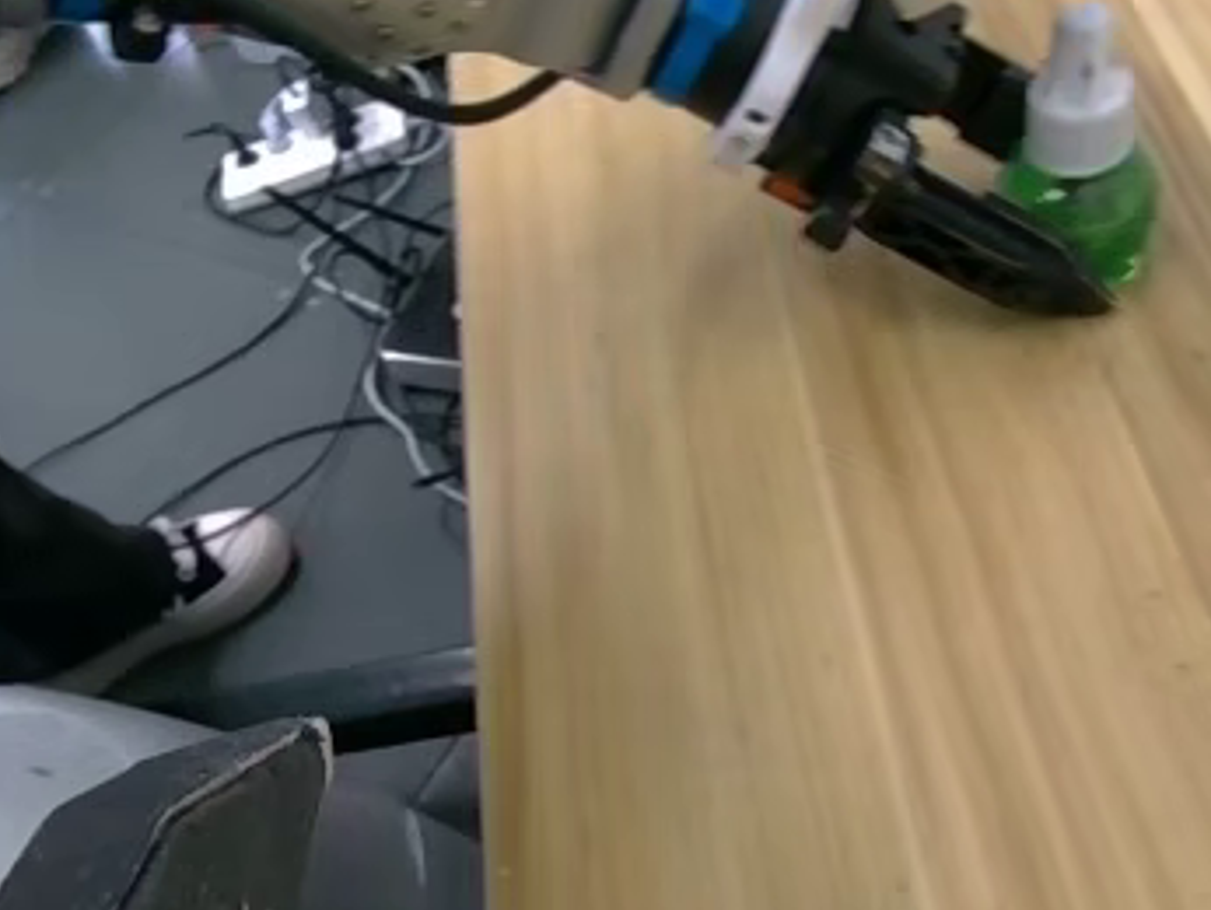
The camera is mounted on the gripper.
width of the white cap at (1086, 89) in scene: 2.6 centimetres
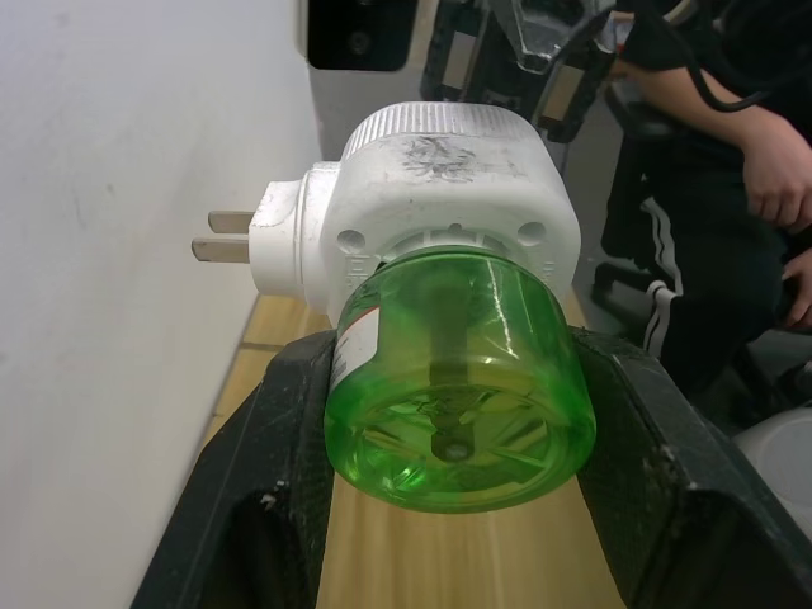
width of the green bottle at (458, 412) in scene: 3.8 centimetres
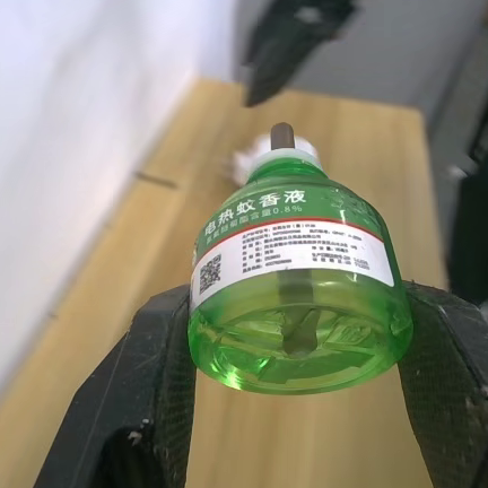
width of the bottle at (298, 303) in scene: 4.6 centimetres
